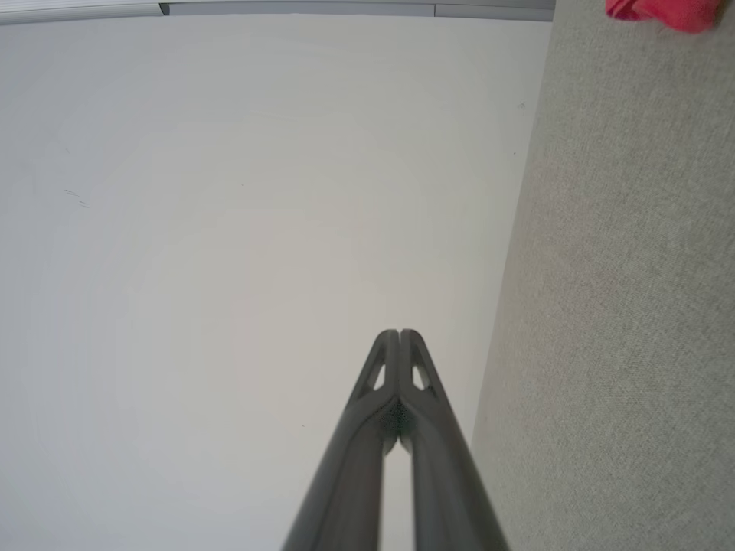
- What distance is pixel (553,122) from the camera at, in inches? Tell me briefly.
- In this image, the depth of pixel (553,122) is roughly 11.0 in.
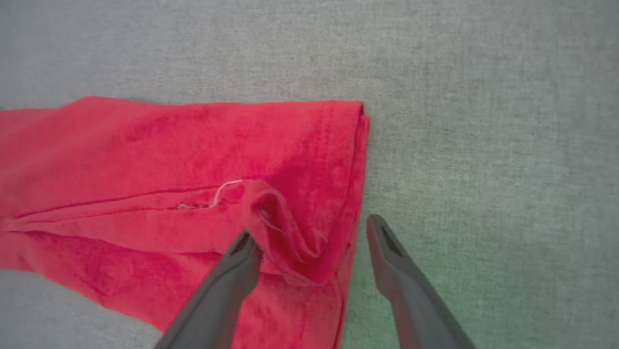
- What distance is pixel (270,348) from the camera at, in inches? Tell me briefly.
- In this image, the depth of pixel (270,348) is roughly 4.4 in.
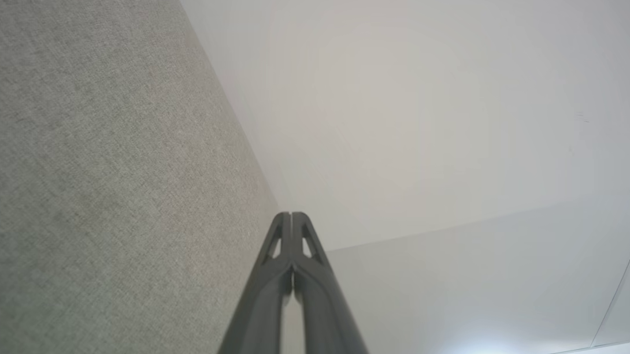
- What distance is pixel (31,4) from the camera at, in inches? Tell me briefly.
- In this image, the depth of pixel (31,4) is roughly 5.4 in.
